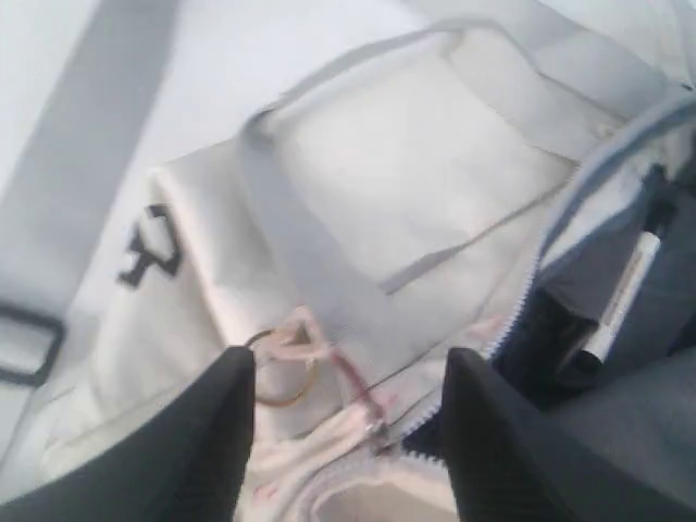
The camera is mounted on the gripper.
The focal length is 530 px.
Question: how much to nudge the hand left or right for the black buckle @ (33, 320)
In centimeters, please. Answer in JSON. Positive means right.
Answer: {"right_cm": -12.3}

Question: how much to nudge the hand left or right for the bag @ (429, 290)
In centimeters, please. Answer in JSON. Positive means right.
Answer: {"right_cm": 3.9}

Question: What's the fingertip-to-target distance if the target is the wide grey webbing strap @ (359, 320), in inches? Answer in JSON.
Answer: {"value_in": 4.2}

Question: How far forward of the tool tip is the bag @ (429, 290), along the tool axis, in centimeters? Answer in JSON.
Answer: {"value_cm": 13.6}

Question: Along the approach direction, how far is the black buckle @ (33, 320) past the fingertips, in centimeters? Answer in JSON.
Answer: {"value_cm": 8.5}

